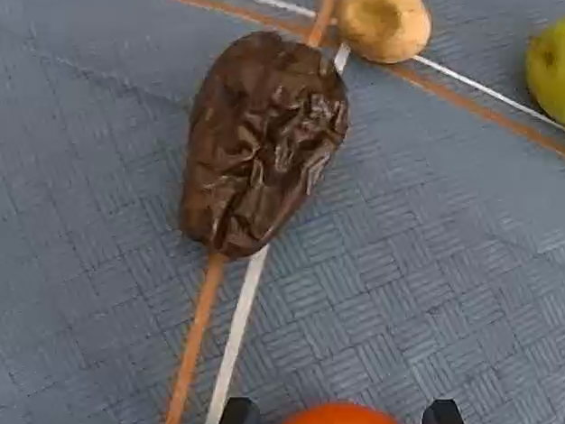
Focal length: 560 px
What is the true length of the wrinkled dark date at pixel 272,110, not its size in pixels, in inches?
approximately 2.0 inches

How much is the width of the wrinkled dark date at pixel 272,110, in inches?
approximately 1.3 inches

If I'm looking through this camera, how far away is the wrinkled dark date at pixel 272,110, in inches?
approximately 4.7 inches

